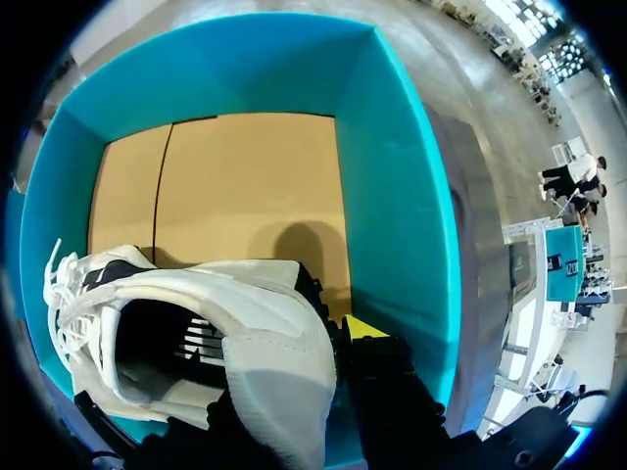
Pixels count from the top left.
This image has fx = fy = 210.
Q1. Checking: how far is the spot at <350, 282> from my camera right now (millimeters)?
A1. ~203 millimeters.

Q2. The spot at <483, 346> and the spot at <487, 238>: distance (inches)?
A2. ~7.7 inches.

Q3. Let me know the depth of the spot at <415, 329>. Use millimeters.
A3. ~105 millimeters.

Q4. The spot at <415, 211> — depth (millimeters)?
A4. ~103 millimeters.

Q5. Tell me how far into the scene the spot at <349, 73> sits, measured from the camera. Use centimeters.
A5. ~15.1 centimeters.

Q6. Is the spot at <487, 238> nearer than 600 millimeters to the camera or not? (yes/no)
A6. Yes.

